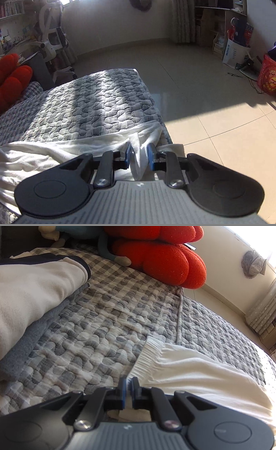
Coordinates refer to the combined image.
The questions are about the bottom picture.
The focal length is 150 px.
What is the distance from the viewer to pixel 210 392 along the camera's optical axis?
198mm

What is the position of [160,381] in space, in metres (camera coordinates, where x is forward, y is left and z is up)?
(0.181, -0.028, -0.054)

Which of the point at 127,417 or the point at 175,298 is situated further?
the point at 175,298

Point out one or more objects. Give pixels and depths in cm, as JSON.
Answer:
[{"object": "white garment", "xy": [199, 374], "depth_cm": 21.5}, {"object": "grey quilt", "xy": [97, 332], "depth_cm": 22.8}]

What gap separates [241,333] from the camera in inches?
18.13

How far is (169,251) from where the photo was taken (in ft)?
1.290

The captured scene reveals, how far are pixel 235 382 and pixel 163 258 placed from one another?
366 millimetres

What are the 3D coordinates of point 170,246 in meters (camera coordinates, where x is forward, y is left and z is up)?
(0.410, -0.108, 0.293)

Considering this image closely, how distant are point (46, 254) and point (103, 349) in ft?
0.668

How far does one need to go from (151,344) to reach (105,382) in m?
0.083

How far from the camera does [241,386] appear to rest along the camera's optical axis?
8.86 inches

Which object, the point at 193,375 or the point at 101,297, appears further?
the point at 101,297

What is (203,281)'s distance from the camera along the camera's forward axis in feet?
1.517

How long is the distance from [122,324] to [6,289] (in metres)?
0.194

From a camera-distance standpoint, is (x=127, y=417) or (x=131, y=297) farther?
(x=131, y=297)

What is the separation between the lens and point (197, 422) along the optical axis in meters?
0.061

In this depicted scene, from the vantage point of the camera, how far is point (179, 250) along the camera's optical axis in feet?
1.389

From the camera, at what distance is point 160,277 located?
0.418m
